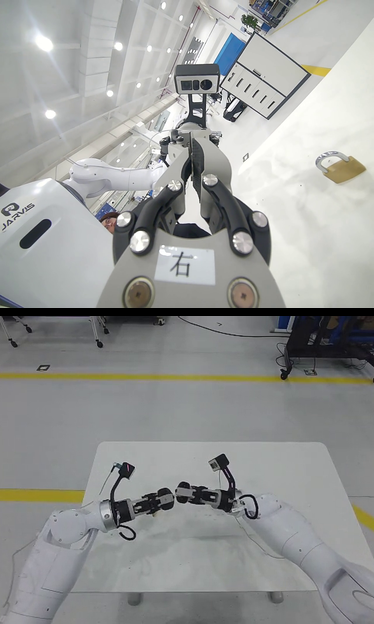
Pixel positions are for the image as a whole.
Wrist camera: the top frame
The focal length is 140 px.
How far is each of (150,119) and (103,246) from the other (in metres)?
5.289

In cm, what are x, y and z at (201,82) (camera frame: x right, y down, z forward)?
(2.1, -9.6, 20.1)

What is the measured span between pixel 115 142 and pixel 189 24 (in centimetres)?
501.1

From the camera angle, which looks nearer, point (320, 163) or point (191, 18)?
point (320, 163)

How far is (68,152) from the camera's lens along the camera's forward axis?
11.682 feet

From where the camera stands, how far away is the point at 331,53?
139.4cm

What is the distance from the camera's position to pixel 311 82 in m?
1.522

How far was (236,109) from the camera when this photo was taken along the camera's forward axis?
10.314ft

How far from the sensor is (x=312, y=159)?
0.863 feet

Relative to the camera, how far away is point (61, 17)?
1947 mm

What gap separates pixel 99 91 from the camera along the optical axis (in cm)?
339.9

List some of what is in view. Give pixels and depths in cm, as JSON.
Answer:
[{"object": "brass padlock", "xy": [340, 167], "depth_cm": 18.1}]

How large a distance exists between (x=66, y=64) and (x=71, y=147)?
2.045 meters

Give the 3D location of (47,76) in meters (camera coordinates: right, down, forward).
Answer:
(-2.489, -1.299, 2.282)

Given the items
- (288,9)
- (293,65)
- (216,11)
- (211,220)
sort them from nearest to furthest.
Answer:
(211,220)
(293,65)
(288,9)
(216,11)

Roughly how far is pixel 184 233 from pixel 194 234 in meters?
0.088

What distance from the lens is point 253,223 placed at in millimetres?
67

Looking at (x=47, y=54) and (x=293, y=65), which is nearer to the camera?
(x=293, y=65)
